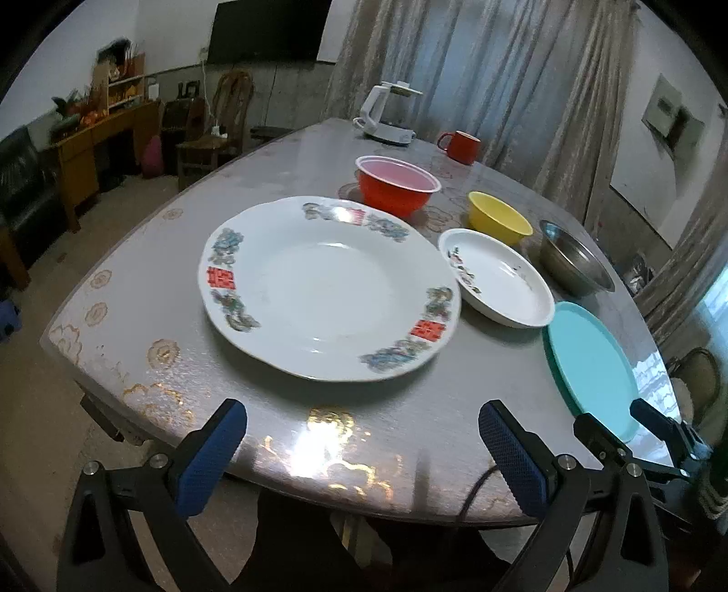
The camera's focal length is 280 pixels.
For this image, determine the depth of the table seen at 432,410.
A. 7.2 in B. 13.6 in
A. 7.2 in
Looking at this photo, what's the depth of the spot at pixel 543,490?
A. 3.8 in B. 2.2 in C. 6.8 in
B. 2.2 in
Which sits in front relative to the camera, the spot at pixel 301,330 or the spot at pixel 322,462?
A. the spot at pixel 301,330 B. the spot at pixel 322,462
B. the spot at pixel 322,462
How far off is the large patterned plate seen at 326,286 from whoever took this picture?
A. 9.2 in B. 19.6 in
A. 9.2 in
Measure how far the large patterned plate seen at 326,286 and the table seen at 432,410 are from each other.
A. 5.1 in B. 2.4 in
A. 5.1 in
